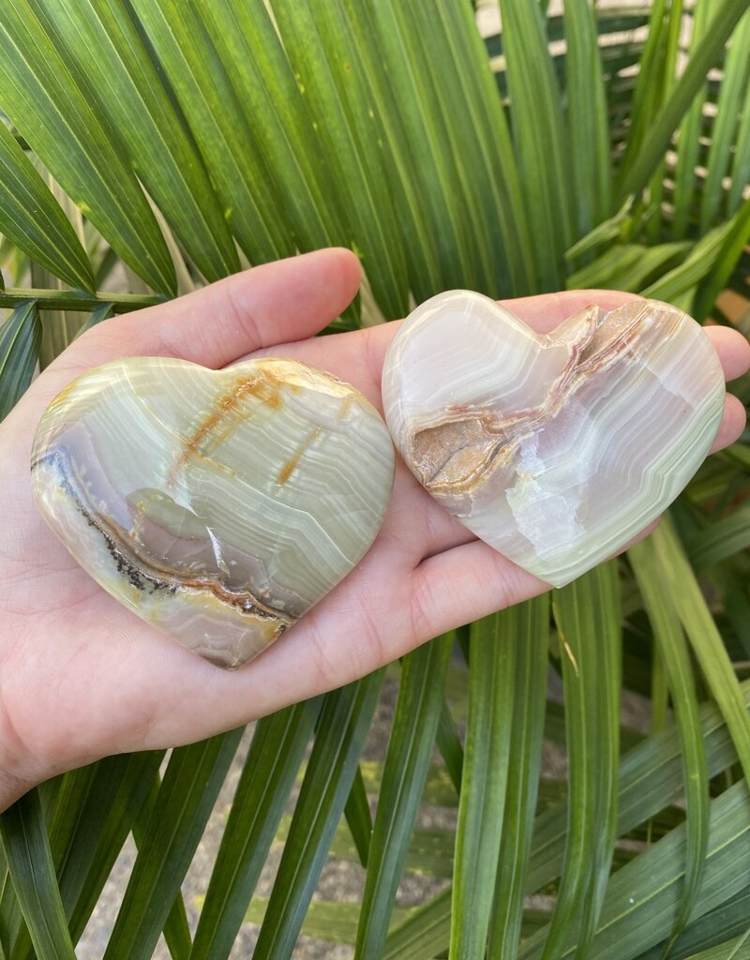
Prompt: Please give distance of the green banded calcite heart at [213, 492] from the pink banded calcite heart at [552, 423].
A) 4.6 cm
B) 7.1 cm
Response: B

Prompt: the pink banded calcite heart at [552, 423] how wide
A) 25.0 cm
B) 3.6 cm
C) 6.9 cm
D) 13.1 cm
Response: C

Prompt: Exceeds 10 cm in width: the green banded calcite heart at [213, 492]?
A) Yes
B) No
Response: B

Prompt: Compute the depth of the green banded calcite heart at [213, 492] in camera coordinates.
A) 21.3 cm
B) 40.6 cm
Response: A

